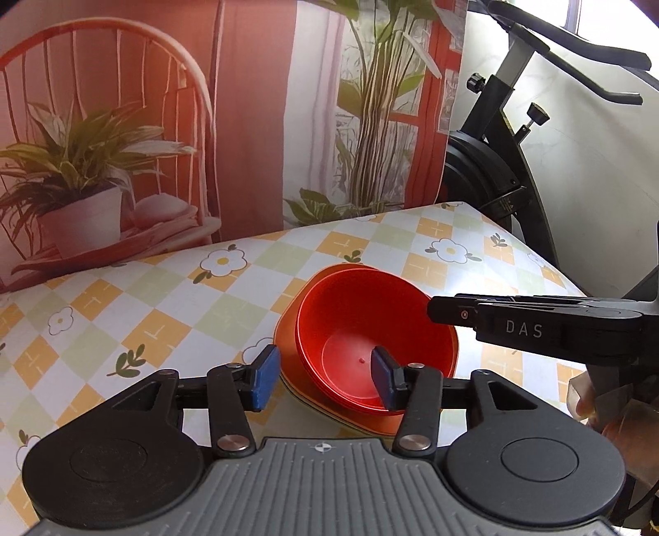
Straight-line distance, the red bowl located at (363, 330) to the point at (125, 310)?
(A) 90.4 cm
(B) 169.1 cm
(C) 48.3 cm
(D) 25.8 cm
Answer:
(D) 25.8 cm
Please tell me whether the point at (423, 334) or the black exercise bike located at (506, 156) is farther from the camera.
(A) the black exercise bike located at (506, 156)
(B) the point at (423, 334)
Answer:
(A) the black exercise bike located at (506, 156)
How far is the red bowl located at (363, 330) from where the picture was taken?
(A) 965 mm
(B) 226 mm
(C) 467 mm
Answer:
(B) 226 mm
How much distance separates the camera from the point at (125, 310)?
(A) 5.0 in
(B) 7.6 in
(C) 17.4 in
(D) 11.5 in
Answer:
(D) 11.5 in
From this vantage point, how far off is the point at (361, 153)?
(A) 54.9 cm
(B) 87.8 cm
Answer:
(A) 54.9 cm
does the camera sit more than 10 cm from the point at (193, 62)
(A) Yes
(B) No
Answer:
(A) Yes
